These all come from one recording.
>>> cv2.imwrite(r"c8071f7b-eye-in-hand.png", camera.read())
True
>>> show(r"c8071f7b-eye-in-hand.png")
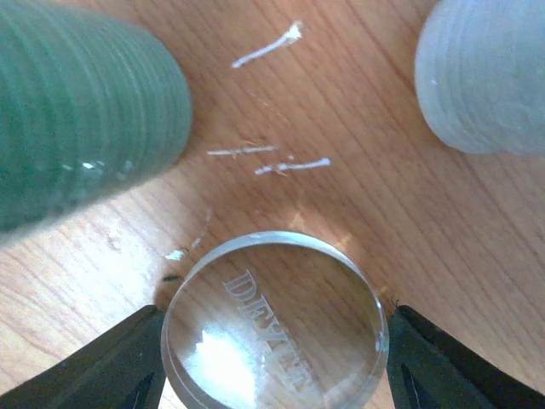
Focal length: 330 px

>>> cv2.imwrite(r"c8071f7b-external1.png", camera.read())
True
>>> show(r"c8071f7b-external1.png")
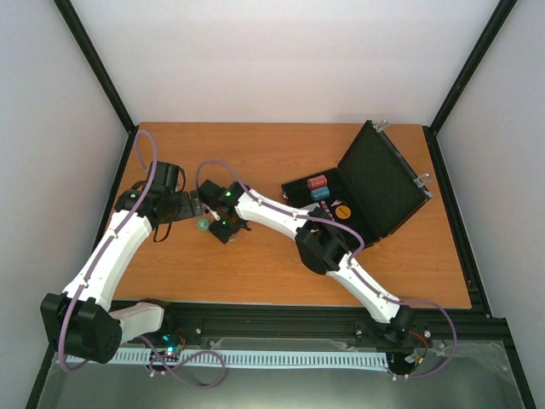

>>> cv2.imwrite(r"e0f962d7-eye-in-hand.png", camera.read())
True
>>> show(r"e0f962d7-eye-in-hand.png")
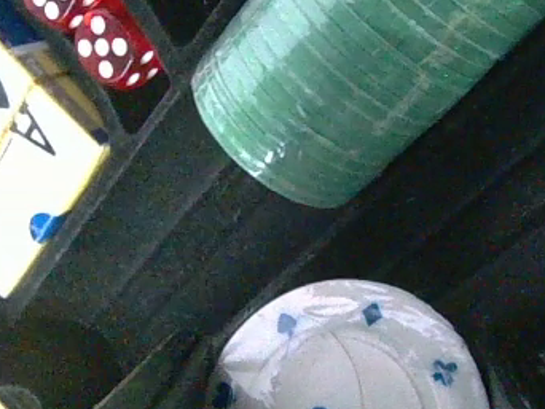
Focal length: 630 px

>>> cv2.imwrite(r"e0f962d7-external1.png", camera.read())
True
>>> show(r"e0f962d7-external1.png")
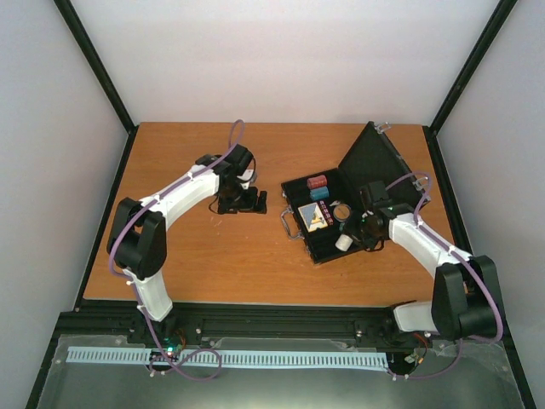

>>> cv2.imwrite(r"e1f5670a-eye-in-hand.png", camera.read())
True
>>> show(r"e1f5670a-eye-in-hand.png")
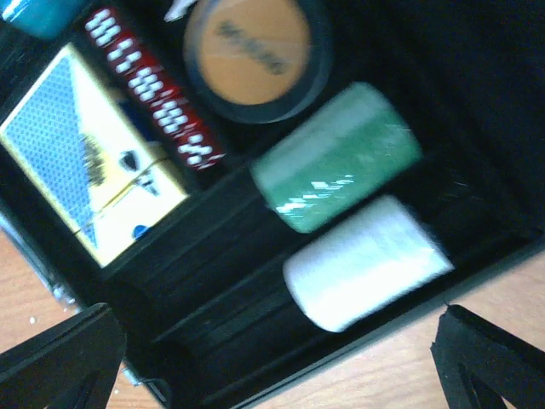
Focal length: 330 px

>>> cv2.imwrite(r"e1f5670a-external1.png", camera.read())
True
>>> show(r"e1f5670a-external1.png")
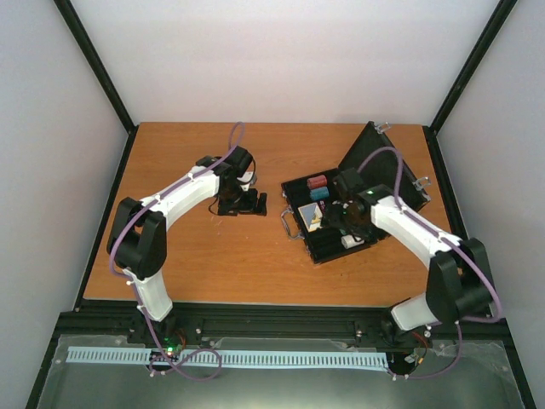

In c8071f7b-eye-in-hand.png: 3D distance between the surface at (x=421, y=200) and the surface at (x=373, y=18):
5 cm
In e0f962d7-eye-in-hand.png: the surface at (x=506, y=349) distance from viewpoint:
8 cm
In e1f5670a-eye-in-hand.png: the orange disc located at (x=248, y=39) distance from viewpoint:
14 cm
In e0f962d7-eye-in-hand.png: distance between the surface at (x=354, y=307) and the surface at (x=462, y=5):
4 cm
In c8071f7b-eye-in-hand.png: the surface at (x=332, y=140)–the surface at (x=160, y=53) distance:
4 cm
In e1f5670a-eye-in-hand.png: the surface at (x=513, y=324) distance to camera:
16 cm
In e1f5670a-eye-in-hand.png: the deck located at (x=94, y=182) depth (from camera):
16 cm
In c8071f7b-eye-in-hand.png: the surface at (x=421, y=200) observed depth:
9 cm
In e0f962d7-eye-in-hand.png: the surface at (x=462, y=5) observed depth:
8 cm
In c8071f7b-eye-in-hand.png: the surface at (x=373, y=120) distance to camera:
8 cm
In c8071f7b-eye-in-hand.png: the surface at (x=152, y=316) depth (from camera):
8 cm
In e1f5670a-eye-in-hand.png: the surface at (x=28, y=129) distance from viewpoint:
17 cm
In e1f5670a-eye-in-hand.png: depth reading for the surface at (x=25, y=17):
14 cm
